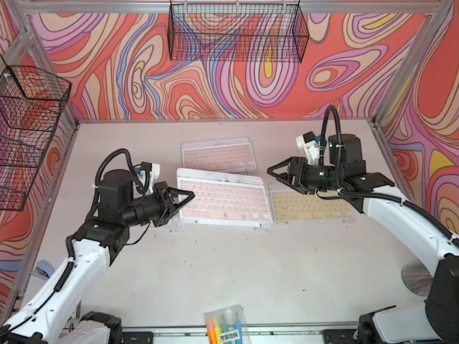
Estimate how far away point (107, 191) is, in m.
0.604
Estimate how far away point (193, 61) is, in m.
1.079
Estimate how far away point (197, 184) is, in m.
0.800
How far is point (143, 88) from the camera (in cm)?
115.2
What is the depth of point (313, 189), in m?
0.750
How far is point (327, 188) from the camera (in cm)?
72.1
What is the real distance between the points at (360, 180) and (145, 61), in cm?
77.1
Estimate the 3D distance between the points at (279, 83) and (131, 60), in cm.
52.0
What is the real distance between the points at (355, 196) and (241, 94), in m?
0.659
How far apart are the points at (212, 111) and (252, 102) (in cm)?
15.6
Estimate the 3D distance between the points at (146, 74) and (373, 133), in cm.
87.0
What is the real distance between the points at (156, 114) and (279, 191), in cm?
55.8
